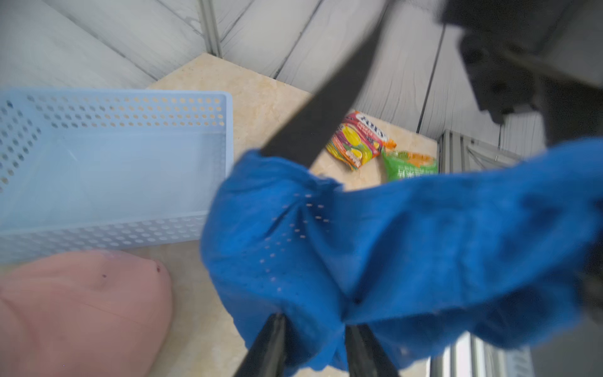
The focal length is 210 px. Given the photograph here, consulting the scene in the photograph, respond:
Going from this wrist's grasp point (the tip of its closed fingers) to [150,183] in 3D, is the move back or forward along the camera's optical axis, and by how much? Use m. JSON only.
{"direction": "forward", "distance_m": 0.253}

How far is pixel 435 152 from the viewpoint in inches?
20.61

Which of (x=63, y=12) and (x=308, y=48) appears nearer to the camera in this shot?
(x=63, y=12)

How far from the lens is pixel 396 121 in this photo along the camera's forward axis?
24.11 inches

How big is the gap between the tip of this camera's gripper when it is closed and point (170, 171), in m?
0.375

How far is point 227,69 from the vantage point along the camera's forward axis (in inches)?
22.47

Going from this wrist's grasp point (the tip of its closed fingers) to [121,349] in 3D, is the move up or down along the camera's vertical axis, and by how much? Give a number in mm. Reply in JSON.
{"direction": "down", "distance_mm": 81}

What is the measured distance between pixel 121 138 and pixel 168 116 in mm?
91

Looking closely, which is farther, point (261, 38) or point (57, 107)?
point (261, 38)

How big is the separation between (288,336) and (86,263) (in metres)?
0.249

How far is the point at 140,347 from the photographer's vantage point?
21.5 centimetres

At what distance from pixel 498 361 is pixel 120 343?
1.509 ft

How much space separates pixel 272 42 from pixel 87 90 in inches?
16.30

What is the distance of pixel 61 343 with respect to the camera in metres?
0.173

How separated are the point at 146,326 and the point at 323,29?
2.043ft

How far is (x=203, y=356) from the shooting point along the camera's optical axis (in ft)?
0.807

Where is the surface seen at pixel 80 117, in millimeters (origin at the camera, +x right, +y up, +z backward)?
(-379, 128, -350)

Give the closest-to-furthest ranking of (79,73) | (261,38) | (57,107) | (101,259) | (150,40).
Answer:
1. (101,259)
2. (57,107)
3. (79,73)
4. (150,40)
5. (261,38)

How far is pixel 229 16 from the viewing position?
0.553 metres

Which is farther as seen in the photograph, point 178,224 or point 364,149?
point 364,149

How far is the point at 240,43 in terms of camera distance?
592mm

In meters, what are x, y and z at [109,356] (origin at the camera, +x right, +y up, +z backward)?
(-0.183, -0.133, -0.192)

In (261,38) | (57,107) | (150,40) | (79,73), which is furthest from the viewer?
(261,38)

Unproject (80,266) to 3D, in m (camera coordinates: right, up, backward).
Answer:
(-0.221, -0.060, -0.203)

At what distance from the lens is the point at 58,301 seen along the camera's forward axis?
180 millimetres

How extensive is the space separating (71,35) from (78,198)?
0.273 meters

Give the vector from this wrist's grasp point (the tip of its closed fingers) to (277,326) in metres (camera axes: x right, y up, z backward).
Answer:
(-0.011, 0.007, 0.018)
